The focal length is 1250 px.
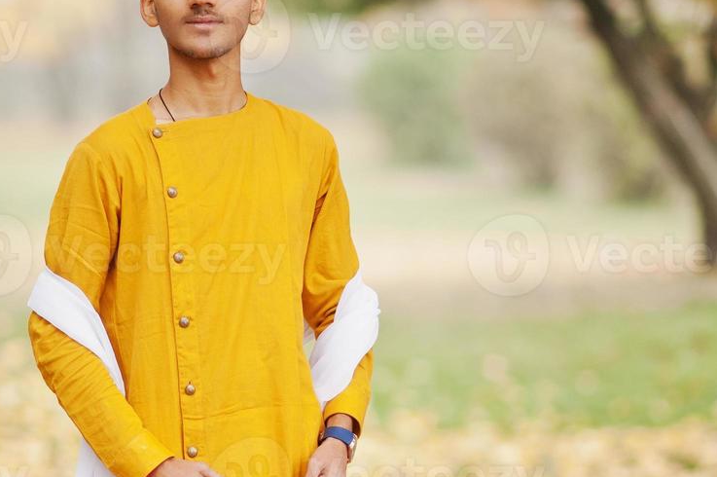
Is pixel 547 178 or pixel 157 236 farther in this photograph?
pixel 547 178

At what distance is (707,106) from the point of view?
11947 millimetres

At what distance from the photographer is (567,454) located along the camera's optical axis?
7.47m

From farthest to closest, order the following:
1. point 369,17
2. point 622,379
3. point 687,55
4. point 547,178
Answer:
point 547,178, point 687,55, point 369,17, point 622,379

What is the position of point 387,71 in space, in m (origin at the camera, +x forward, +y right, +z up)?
(21.08, 0.48, 2.78)

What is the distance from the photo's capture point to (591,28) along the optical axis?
1048cm

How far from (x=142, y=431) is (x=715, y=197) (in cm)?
897

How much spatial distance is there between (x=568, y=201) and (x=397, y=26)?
346cm

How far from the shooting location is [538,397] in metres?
8.59

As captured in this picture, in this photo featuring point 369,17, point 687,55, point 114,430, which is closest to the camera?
point 114,430

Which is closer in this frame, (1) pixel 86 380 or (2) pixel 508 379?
(1) pixel 86 380

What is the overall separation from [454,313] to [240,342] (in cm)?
889

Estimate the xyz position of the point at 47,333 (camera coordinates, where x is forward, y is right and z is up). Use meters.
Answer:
(2.23, -0.56, -0.17)

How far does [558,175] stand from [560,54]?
241 centimetres

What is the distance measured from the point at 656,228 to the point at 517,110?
11.0 ft

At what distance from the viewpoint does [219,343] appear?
7.44 feet

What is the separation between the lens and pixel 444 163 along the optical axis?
21434 millimetres

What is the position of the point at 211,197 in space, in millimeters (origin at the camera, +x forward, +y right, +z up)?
(2296, -269, 75)

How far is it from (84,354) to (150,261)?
21cm

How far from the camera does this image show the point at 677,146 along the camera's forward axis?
34.3 feet

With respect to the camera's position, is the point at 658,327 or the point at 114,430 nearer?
the point at 114,430

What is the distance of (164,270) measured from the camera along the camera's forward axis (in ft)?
7.42

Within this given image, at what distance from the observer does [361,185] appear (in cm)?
2009
